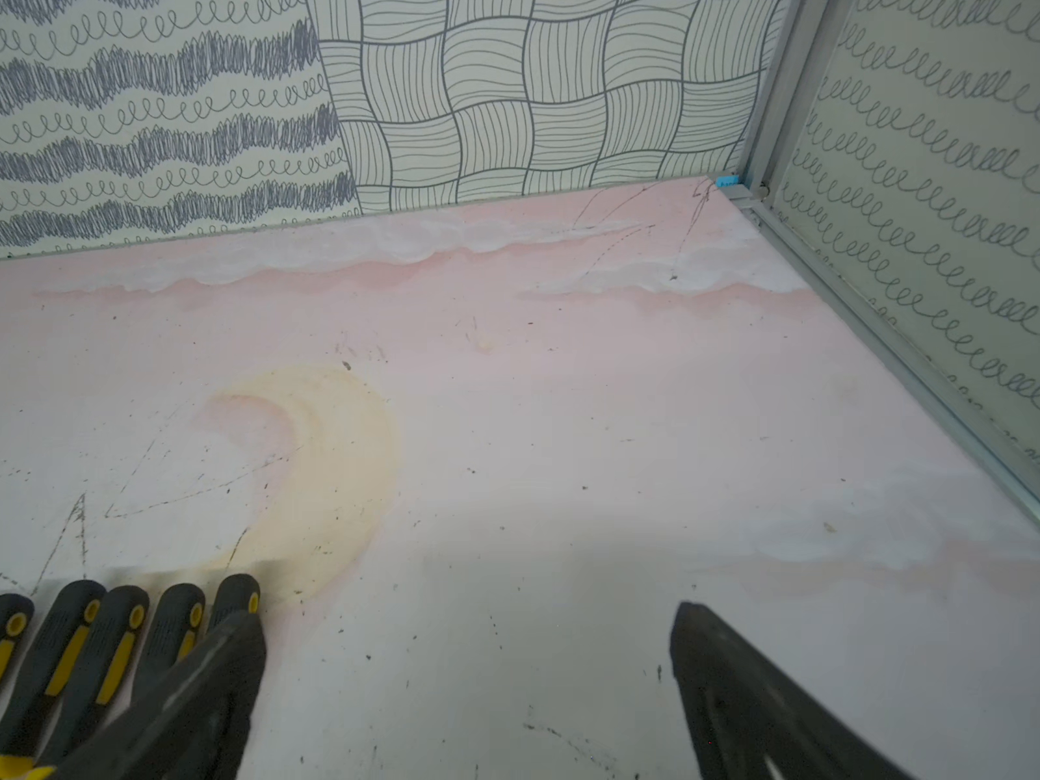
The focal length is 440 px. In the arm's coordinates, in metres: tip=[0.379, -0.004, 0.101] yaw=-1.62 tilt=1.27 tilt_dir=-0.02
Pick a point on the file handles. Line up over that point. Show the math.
File handles: pixel (69, 642)
Spot straight below the gripper: (485, 725)
Offset right in the image ≈ -0.169 m
Offset up in the image ≈ 0.025 m
Image right, in the arm's axes = (cos(yaw), sin(yaw)) = (cos(-1.62), sin(-1.62)) = (-0.049, -0.999)
Image up, in the arm's axes = (-sin(yaw), cos(yaw)) = (0.999, -0.049)
Move = offset right × image right + offset up × image up = -0.169 × (-0.049, -0.999) + 0.025 × (0.999, -0.049) = (0.033, 0.168) m
Target = tip + move = (0.379, -0.004) + (0.033, 0.168) = (0.412, 0.164) m
Length of the move = √(0.033² + 0.168²) = 0.171 m
Lined up to begin with (within 0.02 m)? 0.171 ≥ 0.02, so no
